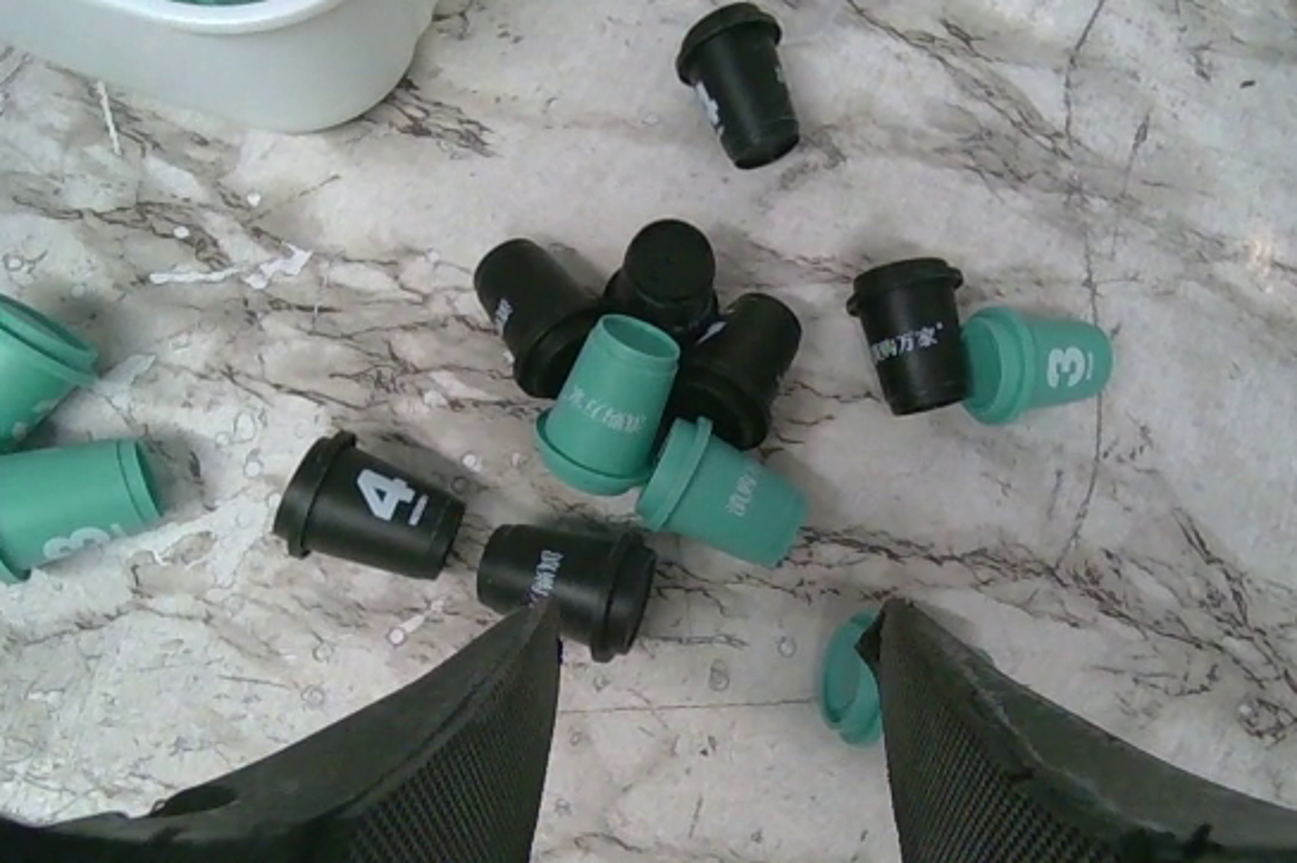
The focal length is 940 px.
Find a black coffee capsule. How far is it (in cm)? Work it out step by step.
Pixel: (597, 578)
Edge pixels: (479, 563), (644, 604)
Apparent size = sqrt((644 - 479)^2 + (604 - 563)^2) = 170 px
True size: about 4.5 cm
Distance = focal length * true size / apparent size = 940 * 4.5 / 170 = 24.9 cm
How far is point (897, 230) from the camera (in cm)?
32.1
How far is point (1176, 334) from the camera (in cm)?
32.4
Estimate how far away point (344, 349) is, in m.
0.28
